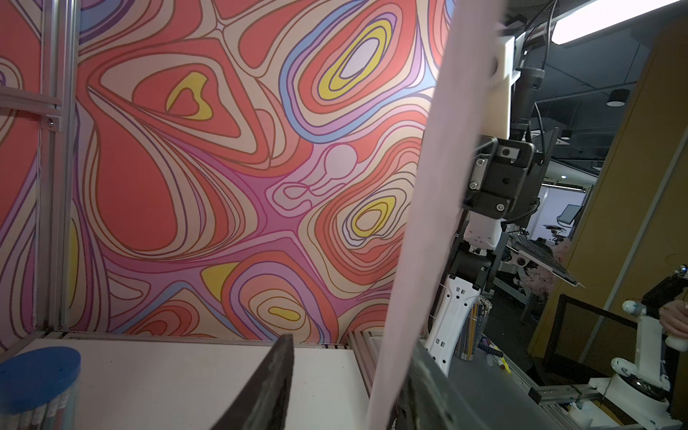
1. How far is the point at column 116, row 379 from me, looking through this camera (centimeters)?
around 46 centimeters
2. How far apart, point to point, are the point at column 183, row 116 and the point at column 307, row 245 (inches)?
around 16 inches
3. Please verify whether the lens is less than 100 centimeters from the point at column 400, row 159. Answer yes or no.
yes
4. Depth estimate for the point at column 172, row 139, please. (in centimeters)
around 54 centimeters
